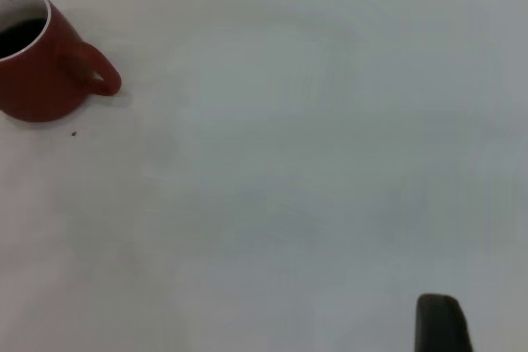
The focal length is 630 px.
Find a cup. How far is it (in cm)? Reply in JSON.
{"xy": [49, 67], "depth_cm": 52.2}
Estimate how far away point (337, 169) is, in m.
0.54
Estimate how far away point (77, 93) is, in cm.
56.8
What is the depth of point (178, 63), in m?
0.61
